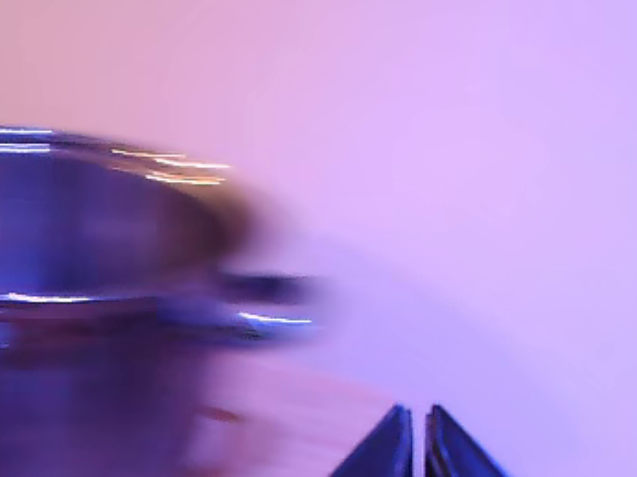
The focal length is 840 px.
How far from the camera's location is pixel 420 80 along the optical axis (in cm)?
60.1

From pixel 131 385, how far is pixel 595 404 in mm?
404

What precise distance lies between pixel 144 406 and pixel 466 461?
0.925 ft

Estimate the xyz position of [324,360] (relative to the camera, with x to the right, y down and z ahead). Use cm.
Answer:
(0.5, 9.8, 67.7)

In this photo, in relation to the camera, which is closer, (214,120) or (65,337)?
(65,337)

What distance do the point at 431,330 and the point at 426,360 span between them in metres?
0.026

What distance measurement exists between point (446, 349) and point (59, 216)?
11.87 inches

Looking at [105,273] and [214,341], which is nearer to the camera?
[214,341]

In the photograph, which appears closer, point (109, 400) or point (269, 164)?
point (109, 400)

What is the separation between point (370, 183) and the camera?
631 millimetres

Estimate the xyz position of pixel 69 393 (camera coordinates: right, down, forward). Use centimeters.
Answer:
(-9.8, 6.2, 34.5)

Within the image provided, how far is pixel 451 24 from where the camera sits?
1.916ft

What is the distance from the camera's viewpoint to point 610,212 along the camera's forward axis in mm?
588

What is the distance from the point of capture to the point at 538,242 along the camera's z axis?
1.997 ft

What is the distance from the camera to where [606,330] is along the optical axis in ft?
2.009

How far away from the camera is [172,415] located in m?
0.383

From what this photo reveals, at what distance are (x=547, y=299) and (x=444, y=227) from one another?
0.313ft

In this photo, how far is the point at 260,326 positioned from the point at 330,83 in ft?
0.916

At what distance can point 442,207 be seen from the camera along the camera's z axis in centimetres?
62.1

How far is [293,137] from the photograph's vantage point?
0.638 meters

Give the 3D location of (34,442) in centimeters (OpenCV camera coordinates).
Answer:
(-11.3, 8.2, 35.0)
